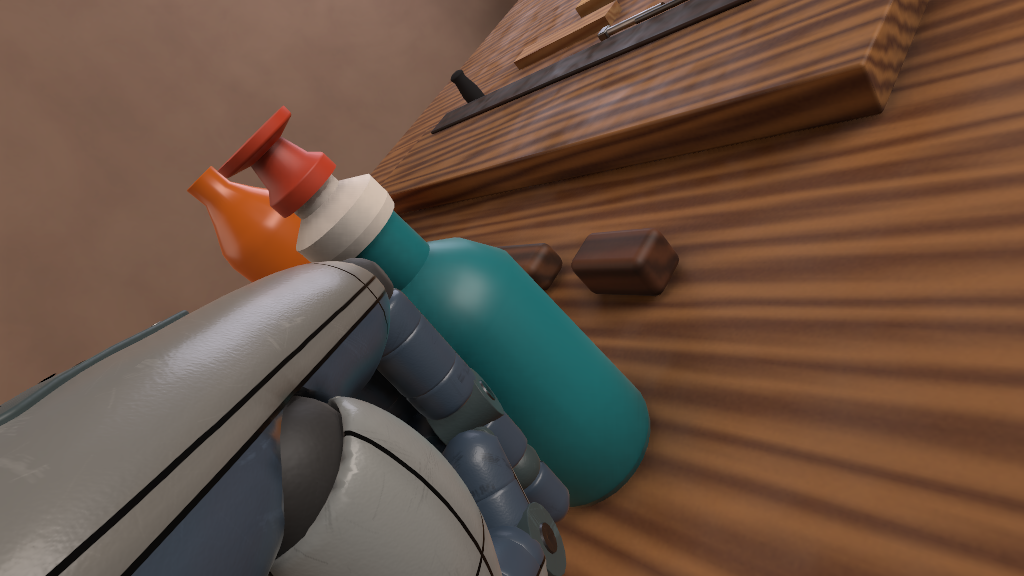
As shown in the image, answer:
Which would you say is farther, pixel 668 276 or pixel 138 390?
pixel 668 276

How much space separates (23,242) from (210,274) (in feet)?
1.478

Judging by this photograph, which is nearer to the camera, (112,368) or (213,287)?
(112,368)

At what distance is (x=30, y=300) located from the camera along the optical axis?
1522mm

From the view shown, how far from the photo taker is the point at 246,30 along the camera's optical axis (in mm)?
1827

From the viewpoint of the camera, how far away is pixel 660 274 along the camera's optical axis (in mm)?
266

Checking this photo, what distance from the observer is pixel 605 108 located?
39.0 cm

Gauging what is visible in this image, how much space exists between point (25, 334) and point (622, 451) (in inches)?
73.64

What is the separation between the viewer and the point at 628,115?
359mm

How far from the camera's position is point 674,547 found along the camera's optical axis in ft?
0.613

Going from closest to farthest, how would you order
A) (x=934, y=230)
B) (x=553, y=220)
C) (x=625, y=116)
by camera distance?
(x=934, y=230)
(x=625, y=116)
(x=553, y=220)

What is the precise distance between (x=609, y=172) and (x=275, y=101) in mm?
1800

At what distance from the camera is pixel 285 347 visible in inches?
3.35

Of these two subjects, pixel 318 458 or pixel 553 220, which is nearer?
pixel 318 458

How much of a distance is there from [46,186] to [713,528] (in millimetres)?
1925

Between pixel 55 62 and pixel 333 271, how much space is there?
6.450 feet

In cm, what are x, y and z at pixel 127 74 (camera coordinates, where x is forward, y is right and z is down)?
(164.1, -110.8, -61.5)

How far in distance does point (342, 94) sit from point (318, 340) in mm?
2121

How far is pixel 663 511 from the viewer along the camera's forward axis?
0.649ft

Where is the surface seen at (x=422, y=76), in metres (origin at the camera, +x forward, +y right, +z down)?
(2.199, -0.346, -0.817)

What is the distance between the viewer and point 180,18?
1718mm

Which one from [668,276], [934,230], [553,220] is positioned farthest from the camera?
[553,220]

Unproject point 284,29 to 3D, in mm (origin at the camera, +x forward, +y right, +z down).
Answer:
(1895, -757, -860)
